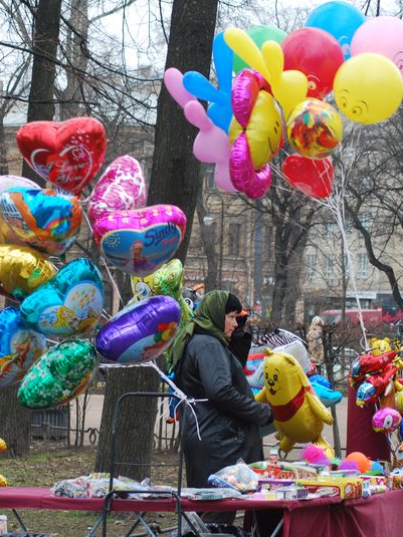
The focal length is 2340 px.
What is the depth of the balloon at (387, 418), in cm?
1080.0
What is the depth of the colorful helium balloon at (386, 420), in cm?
1080.0
